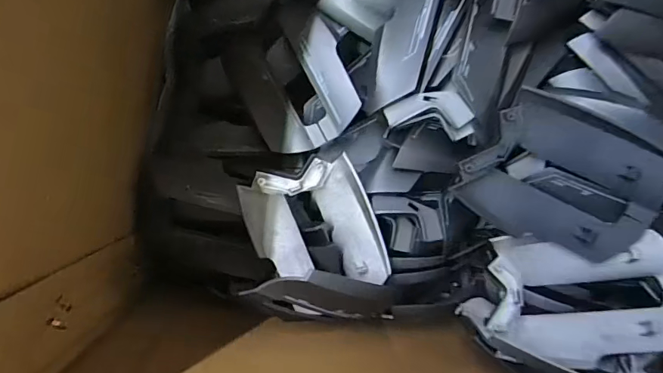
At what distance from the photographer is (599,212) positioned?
0.203 meters

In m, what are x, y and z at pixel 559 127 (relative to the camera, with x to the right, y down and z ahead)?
(0.101, -0.026, 0.204)

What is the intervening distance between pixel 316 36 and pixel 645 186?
0.163 meters

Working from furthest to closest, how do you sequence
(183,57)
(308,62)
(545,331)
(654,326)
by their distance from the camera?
1. (183,57)
2. (308,62)
3. (545,331)
4. (654,326)

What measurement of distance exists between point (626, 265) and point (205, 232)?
0.649 ft

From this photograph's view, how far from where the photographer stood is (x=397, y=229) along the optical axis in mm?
229

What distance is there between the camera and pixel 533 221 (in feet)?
0.692

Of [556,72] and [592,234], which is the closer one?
[592,234]

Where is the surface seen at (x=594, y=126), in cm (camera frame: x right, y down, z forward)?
(11.3, -2.6, 19.9)

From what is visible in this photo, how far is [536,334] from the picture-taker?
203mm

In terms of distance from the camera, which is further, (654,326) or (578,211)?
(578,211)

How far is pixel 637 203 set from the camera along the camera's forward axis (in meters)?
0.196

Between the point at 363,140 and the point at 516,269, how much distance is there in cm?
10.0

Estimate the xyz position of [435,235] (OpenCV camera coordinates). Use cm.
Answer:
(5.1, 2.5, 22.1)

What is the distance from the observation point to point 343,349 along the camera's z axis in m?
0.212

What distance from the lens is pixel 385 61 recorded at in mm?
205

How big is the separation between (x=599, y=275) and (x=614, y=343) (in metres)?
0.030

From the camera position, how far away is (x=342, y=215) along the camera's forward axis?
0.735ft

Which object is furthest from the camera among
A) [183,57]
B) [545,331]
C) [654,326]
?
[183,57]

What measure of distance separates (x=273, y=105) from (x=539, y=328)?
0.166 metres

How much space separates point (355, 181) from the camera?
0.697 feet

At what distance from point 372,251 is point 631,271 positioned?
0.114 metres
